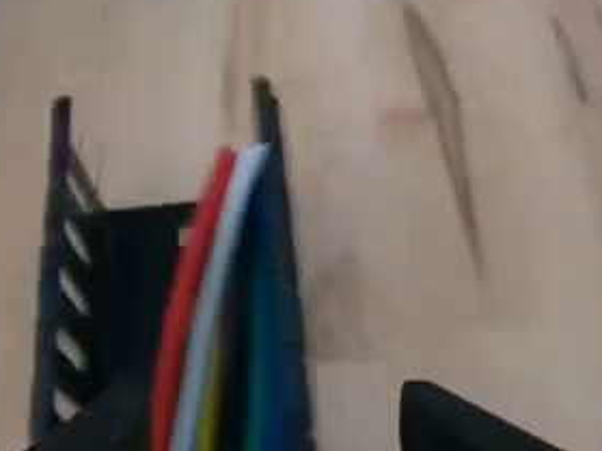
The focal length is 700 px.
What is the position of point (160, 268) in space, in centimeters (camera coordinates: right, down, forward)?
(-3.9, 1.2, 19.2)

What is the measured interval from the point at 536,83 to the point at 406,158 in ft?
0.164

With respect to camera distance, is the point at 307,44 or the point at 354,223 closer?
the point at 354,223

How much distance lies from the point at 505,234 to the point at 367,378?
2.29 inches

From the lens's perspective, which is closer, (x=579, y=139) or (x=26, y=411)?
(x=26, y=411)

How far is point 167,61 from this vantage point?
0.795 ft

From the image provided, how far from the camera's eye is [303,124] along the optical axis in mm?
226

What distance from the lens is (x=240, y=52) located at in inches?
9.58

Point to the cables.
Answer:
(212, 376)

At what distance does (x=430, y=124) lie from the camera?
224mm

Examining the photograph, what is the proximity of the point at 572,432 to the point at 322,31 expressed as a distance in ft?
0.493

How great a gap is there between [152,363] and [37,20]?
0.150m

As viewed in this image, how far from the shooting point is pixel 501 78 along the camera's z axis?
0.764ft

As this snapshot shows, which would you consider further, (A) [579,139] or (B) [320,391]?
(A) [579,139]

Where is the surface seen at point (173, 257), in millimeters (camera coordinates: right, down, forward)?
(-36, 9, 194)

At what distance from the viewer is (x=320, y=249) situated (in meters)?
0.200

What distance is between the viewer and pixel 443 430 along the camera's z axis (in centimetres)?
8.9

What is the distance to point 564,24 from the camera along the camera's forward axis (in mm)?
245
